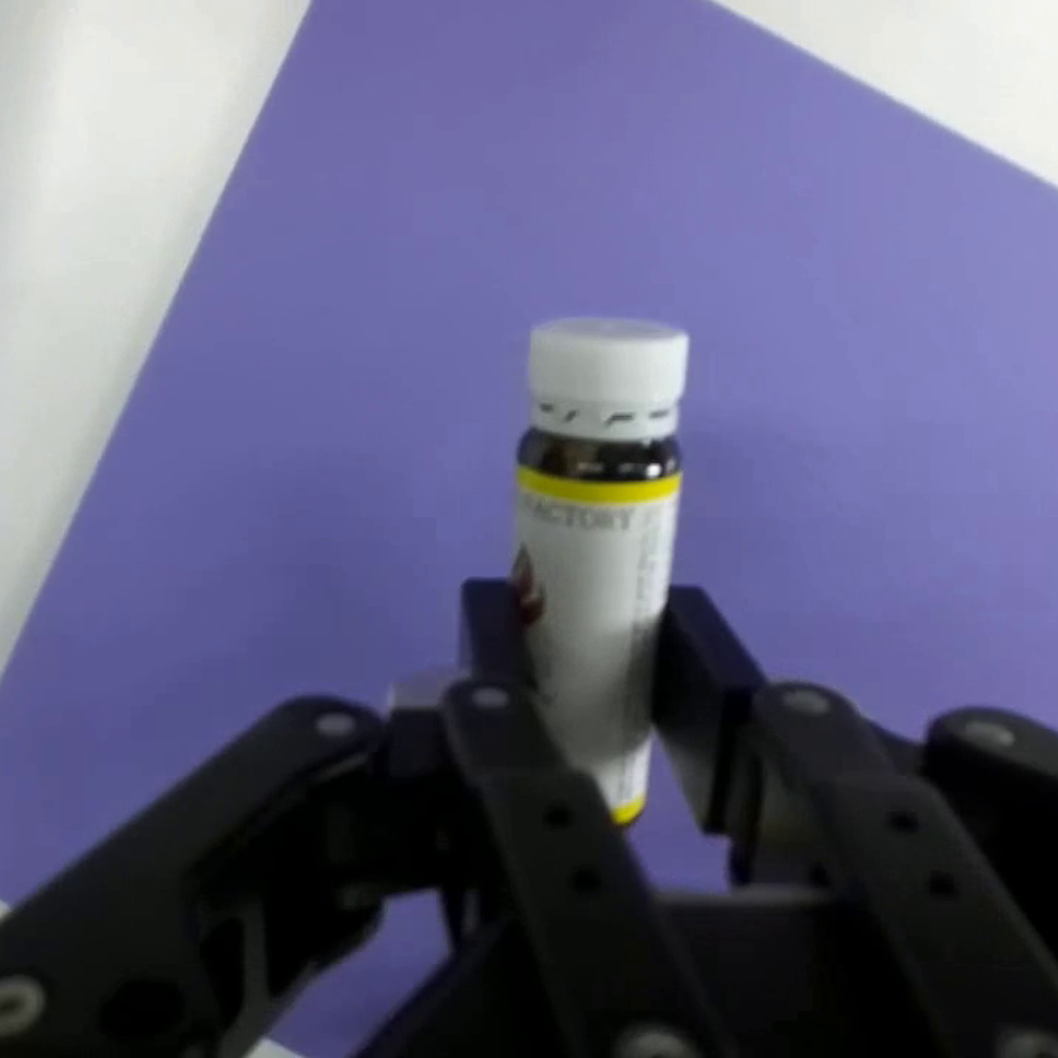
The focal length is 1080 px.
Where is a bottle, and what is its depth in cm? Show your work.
Location: (603, 545)
Opposite edges: (515, 565), (671, 574)
Span in the image = √((671 − 515)² + (574 − 565)²) = 156 px
Physical span ≈ 2.3 cm
Distance from the camera = focal length × physical span ÷ span in the image = 1080 × 2.3 ÷ 156 = 15.9 cm
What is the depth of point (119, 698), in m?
0.257
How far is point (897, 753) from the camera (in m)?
0.126
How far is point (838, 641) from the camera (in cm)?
24.0
